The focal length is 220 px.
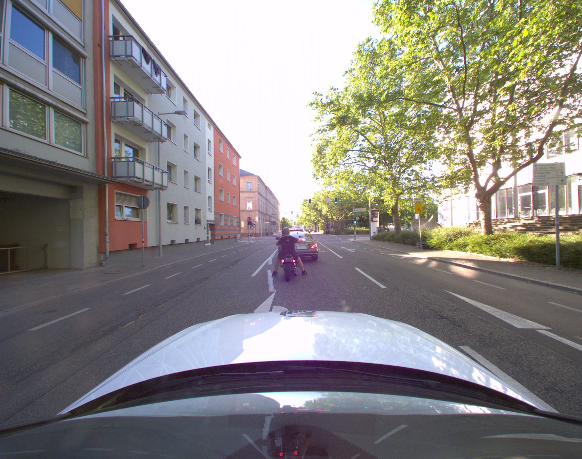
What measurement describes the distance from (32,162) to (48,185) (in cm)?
225

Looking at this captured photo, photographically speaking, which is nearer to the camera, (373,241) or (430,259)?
(430,259)

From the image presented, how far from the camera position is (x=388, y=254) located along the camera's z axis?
521 inches

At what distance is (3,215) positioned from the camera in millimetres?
9109

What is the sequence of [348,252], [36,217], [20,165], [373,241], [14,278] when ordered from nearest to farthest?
[20,165]
[14,278]
[36,217]
[348,252]
[373,241]

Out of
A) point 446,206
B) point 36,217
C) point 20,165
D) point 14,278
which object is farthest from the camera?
point 446,206

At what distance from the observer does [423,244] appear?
14.7 meters

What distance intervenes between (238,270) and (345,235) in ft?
120

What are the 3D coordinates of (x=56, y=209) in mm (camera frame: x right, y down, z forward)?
(-9922, -781, 9066)

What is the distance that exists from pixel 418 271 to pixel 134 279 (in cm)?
991

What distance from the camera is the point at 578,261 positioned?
22.5ft

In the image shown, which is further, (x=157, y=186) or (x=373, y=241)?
(x=373, y=241)

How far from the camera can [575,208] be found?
17.9m

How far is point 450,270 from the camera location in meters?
7.96

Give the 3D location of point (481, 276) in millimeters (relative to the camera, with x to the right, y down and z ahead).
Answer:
(6024, 1520, 7017)

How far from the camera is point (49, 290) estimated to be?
613 cm

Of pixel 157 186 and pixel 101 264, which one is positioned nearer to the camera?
pixel 101 264

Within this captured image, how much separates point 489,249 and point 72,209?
18140 mm

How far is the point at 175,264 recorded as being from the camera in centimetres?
1079

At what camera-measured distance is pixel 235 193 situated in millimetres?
29740

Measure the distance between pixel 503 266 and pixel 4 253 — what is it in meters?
19.1

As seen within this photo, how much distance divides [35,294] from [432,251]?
663 inches

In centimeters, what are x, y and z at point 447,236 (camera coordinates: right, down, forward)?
(925, 50, 1324)
